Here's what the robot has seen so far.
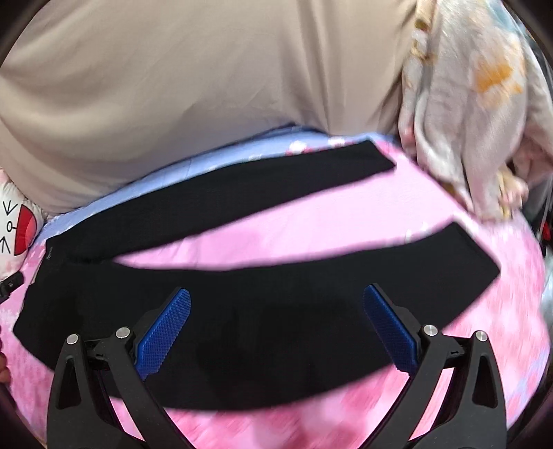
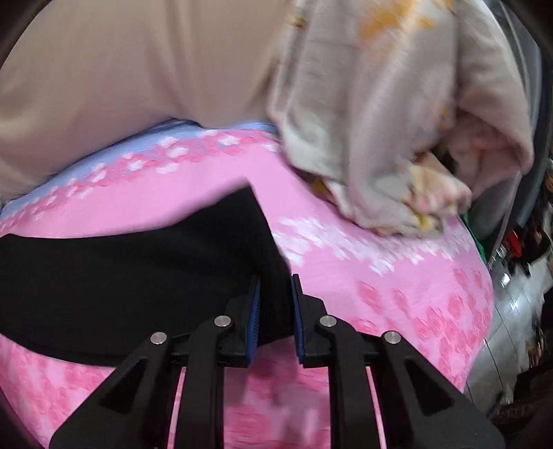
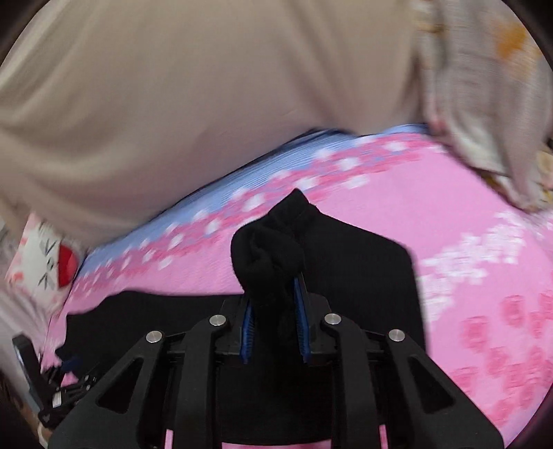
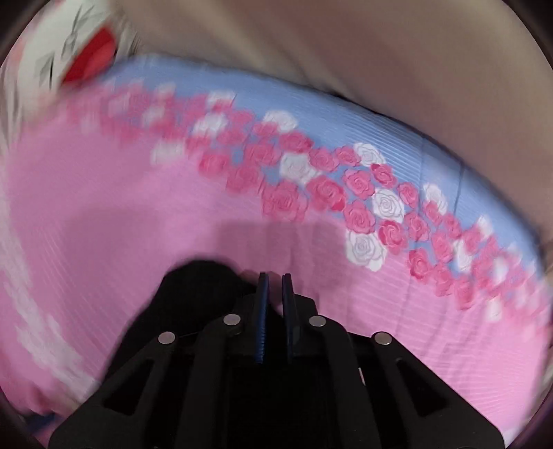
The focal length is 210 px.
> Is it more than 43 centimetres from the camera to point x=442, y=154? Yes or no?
No.
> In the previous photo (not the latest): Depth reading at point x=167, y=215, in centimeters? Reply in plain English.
Looks like 52.5 centimetres.
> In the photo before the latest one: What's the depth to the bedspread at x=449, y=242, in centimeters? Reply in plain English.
The bedspread at x=449, y=242 sits about 19.3 centimetres away.
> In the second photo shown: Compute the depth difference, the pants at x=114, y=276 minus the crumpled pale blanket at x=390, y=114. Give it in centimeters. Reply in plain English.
-2.6 centimetres.
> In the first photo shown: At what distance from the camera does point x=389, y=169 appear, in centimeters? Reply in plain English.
Looks like 35.5 centimetres.
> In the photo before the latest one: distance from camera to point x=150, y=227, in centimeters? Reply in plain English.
The camera is 52.8 centimetres from point x=150, y=227.
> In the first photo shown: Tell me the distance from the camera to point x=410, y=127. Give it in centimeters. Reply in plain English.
That's 36.1 centimetres.
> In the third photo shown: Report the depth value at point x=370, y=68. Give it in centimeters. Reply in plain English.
It's about 29.0 centimetres away.
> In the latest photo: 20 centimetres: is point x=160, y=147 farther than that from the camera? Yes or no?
No.
